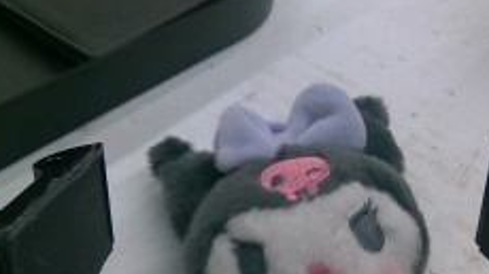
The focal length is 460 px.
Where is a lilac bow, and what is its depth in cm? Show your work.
Location: (324, 120)
Edges: (216, 137), (358, 113)
Apparent size = sqrt((358 - 216)**2 + (137 - 113)**2) = 144 px
Actual size ~ 4.4 cm
Depth = focal length * actual size / apparent size = 460 * 4.4 / 144 = 14.1 cm
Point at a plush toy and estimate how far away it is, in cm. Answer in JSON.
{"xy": [298, 221], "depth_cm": 11.3}
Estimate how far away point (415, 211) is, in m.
0.12
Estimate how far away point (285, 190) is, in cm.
11.9
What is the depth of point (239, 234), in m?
0.12
